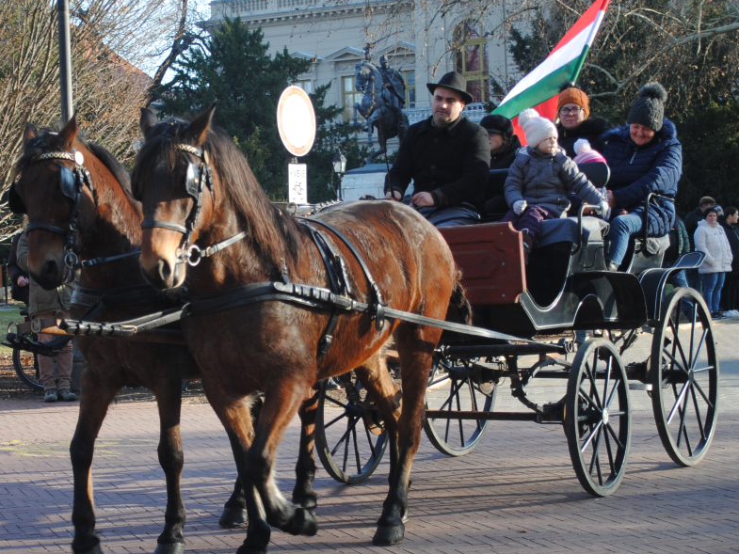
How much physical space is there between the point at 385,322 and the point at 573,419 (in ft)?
4.64

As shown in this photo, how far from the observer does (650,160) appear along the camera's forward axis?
7.44 metres

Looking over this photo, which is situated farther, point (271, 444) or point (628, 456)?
point (628, 456)

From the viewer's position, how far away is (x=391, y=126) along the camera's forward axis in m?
29.2

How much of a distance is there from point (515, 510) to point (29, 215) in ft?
10.8

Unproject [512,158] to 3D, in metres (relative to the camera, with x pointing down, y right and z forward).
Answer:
(-0.99, 1.20, 8.26)

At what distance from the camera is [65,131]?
4.64m

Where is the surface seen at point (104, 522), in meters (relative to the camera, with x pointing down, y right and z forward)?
(1.44, -1.55, 5.72)

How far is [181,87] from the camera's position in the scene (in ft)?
146

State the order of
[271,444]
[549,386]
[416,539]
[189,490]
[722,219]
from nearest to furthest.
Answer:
[271,444]
[416,539]
[189,490]
[549,386]
[722,219]

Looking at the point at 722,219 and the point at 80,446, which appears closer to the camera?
the point at 80,446

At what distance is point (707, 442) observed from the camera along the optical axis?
23.7 feet

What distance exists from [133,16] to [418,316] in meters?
10.8

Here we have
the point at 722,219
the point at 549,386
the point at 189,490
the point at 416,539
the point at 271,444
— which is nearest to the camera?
the point at 271,444

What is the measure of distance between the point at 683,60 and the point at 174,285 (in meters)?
20.7

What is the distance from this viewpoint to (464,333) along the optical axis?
232 inches

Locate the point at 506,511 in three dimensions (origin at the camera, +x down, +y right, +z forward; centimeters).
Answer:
(139, 81, 591)

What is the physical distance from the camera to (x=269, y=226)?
15.2 feet

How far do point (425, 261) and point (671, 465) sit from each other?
105 inches

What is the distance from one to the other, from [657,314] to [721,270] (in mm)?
11545

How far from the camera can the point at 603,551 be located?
4970 millimetres

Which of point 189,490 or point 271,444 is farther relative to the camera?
point 189,490

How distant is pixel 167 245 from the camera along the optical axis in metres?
4.00
